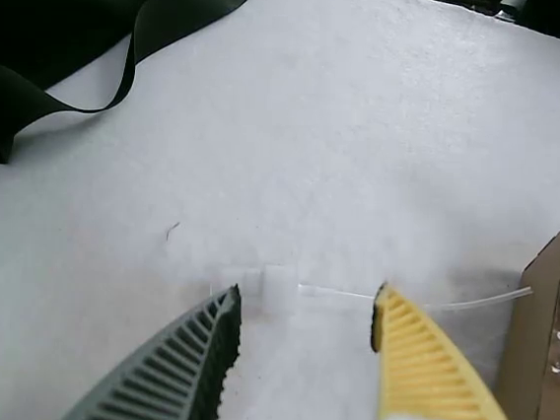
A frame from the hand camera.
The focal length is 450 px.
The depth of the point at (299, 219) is 24.1 centimetres.
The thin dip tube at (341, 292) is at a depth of 22.5 centimetres.
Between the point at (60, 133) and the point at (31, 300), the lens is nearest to the point at (31, 300).
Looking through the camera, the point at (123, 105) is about 26.9 centimetres away.
